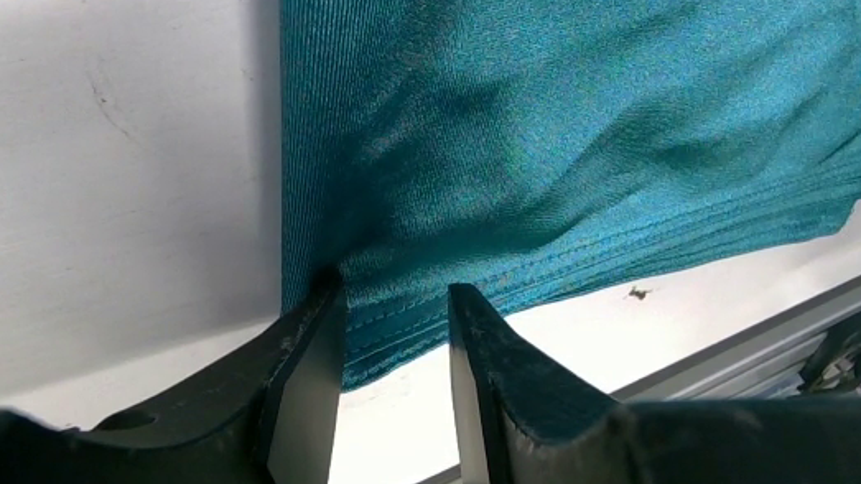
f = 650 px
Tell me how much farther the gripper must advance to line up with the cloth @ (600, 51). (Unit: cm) 3
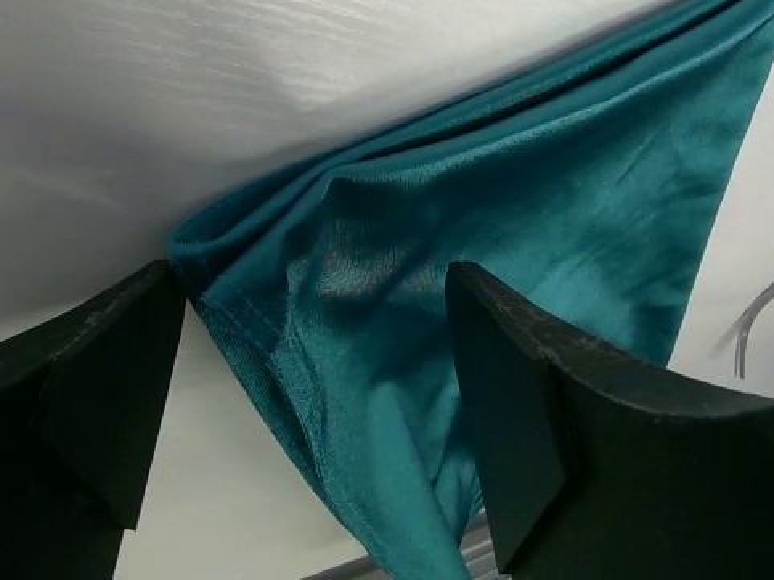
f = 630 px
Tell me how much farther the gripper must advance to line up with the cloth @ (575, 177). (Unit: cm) 5
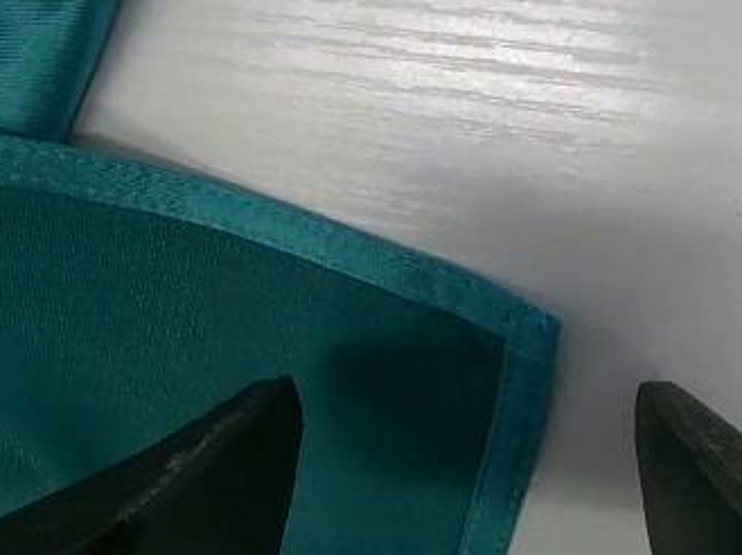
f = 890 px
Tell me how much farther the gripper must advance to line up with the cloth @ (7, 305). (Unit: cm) 2
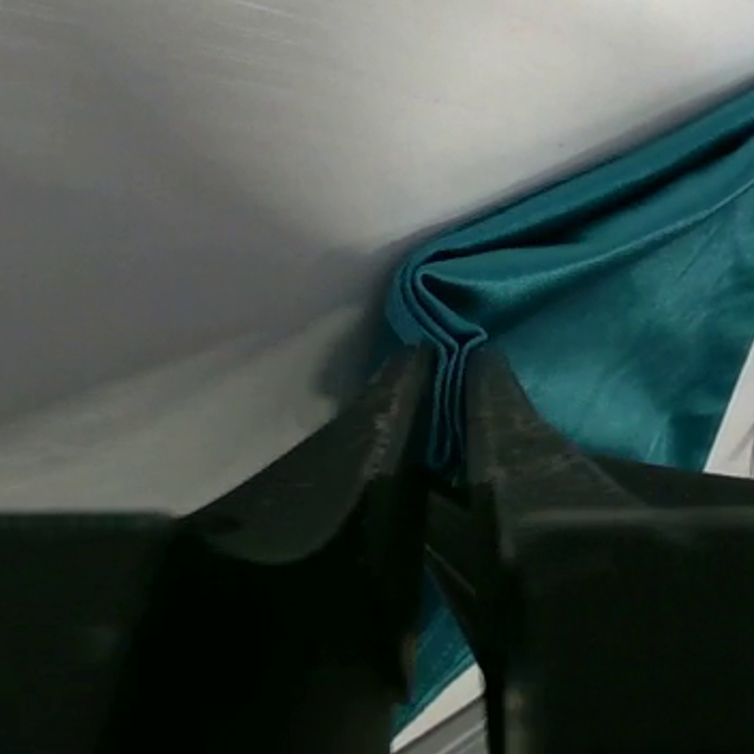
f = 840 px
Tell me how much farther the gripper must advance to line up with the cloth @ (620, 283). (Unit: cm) 5
